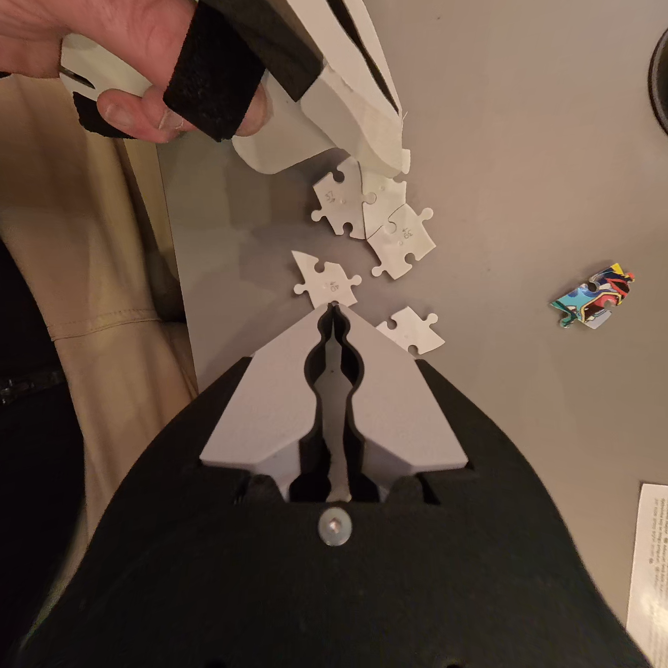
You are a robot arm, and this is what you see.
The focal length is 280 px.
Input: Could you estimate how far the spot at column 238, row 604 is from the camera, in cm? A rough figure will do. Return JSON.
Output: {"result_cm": 4}
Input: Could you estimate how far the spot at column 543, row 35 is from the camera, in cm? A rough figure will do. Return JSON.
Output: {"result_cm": 15}
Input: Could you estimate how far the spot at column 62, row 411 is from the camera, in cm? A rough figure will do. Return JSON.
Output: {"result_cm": 15}
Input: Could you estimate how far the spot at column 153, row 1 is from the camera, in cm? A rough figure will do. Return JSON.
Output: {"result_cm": 7}
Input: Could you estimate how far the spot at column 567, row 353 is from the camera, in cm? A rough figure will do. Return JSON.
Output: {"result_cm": 15}
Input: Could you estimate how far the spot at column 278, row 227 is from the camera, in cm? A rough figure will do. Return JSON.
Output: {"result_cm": 16}
